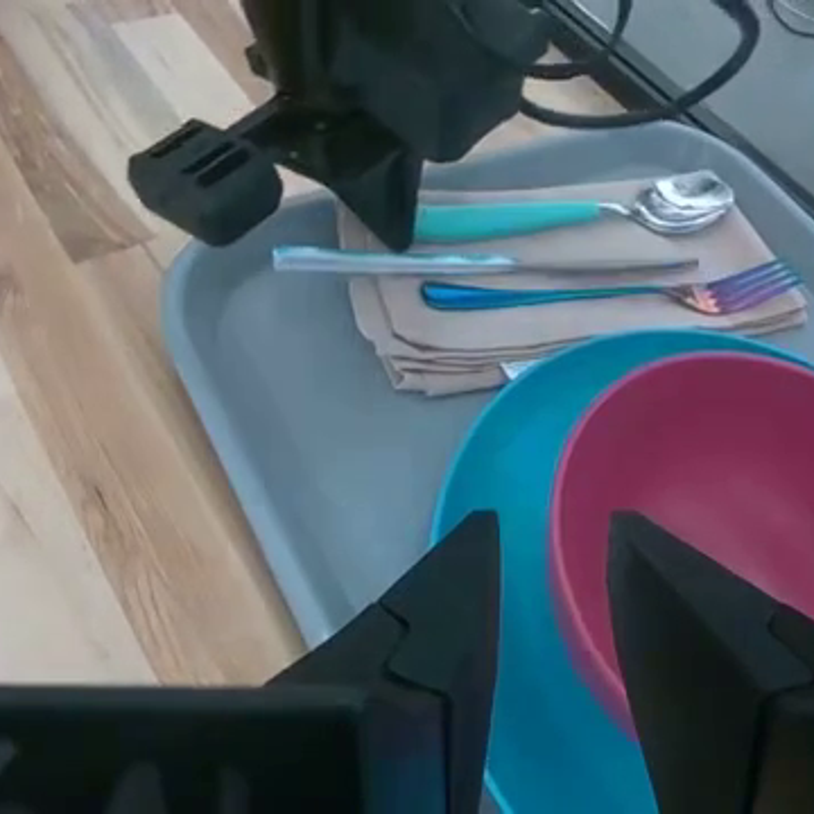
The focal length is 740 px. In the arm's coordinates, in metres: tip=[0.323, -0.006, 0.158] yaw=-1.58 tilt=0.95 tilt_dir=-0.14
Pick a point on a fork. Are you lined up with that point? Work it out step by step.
Fork: pixel (618, 290)
Spot straight below the gripper: (423, 739)
Offset right in the picture ≈ 0.091 m
Offset up in the picture ≈ 0.222 m
Picture right, in the arm's axes = (cos(yaw), sin(yaw)) = (cos(-1.58), sin(-1.58)) = (-0.009, -1.000)
Picture up, in the arm's axes = (-sin(yaw), cos(yaw)) = (1.000, -0.009)
Move = offset right · picture right + offset up · picture up = 0.091 · (-0.009, -1.000) + 0.222 · (1.000, -0.009) = (0.221, -0.093) m
New position = tip + move = (0.323, -0.006) + (0.221, -0.093) = (0.544, -0.099) m
Length of the move = √(0.221² + (-0.093)²) = 0.240 m
Lined up (within 0.02 m)? 0.240 ≥ 0.02, so no
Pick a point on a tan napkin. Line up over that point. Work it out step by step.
Tan napkin: pixel (437, 328)
Spot straight below the gripper: (423, 739)
Offset right in the picture ≈ -0.003 m
Offset up in the picture ≈ 0.182 m
Picture right, in the arm's axes = (cos(yaw), sin(yaw)) = (cos(-1.58), sin(-1.58)) = (-0.009, -1.000)
Picture up, in the arm's axes = (-sin(yaw), cos(yaw)) = (1.000, -0.009)
Move = offset right · picture right + offset up · picture up = -0.003 · (-0.009, -1.000) + 0.182 · (1.000, -0.009) = (0.182, 0.001) m
New position = tip + move = (0.323, -0.006) + (0.182, 0.001) = (0.505, -0.005) m
Length of the move = √(0.182² + 0.001²) = 0.182 m
Lined up before the move (within 0.02 m)? 0.182 ≥ 0.02, so no
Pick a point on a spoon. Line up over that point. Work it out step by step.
Spoon: pixel (598, 211)
Spot straight below the gripper: (423, 739)
Offset right in the picture ≈ 0.084 m
Offset up in the picture ≈ 0.279 m
Picture right, in the arm's axes = (cos(yaw), sin(yaw)) = (cos(-1.58), sin(-1.58)) = (-0.009, -1.000)
Picture up, in the arm's axes = (-sin(yaw), cos(yaw)) = (1.000, -0.009)
Move = offset right · picture right + offset up · picture up = 0.084 · (-0.009, -1.000) + 0.279 · (1.000, -0.009) = (0.278, -0.087) m
New position = tip + move = (0.323, -0.006) + (0.278, -0.087) = (0.601, -0.093) m
Length of the move = √(0.278² + (-0.087)²) = 0.291 m
Lined up before the move (within 0.02 m)? 0.291 ≥ 0.02, so no
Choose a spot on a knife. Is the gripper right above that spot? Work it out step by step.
Knife: pixel (437, 263)
Spot straight below the gripper: (423, 739)
Offset right in the picture ≈ -0.005 m
Offset up in the picture ≈ 0.219 m
Picture right, in the arm's axes = (cos(yaw), sin(yaw)) = (cos(-1.58), sin(-1.58)) = (-0.009, -1.000)
Picture up, in the arm's axes = (-sin(yaw), cos(yaw)) = (1.000, -0.009)
Move = offset right · picture right + offset up · picture up = -0.005 · (-0.009, -1.000) + 0.219 · (1.000, -0.009) = (0.219, 0.003) m
New position = tip + move = (0.323, -0.006) + (0.219, 0.003) = (0.542, -0.003) m
Length of the move = √(0.219² + 0.003²) = 0.219 m
Lined up (within 0.02 m)? 0.219 ≥ 0.02, so no
